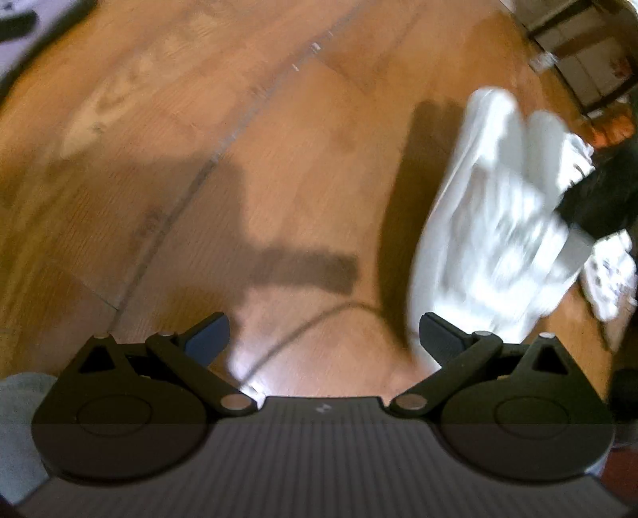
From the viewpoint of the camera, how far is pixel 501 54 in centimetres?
48.8

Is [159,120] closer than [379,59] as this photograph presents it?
Yes

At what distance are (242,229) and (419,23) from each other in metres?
0.442

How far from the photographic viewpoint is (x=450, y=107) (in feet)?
1.057

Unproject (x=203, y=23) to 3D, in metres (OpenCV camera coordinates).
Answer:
(-0.121, -0.225, 0.208)

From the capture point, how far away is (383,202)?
0.245 metres

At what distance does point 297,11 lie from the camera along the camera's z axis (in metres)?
0.258

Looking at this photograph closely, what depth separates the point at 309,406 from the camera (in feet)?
0.192

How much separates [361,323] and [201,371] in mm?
159

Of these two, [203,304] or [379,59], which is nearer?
[203,304]

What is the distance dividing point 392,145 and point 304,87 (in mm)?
99

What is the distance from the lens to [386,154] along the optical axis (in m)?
0.257

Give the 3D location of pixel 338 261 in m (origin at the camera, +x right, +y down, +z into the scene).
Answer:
(0.010, 0.008, 0.218)

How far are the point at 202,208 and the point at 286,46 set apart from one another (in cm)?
18.7

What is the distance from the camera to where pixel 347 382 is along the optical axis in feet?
0.668

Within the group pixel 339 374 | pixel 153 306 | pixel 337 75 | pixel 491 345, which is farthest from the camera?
pixel 337 75

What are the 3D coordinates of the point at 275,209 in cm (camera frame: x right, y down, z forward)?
(-3.5, -2.9, 20.6)

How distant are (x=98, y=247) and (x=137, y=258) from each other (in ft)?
0.103

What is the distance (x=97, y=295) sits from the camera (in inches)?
5.82

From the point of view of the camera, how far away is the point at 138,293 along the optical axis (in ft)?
0.526

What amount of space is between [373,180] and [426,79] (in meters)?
0.193

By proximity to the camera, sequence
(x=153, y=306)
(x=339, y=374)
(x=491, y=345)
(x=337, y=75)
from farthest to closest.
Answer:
(x=337, y=75)
(x=339, y=374)
(x=153, y=306)
(x=491, y=345)

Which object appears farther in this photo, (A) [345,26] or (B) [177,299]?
(A) [345,26]
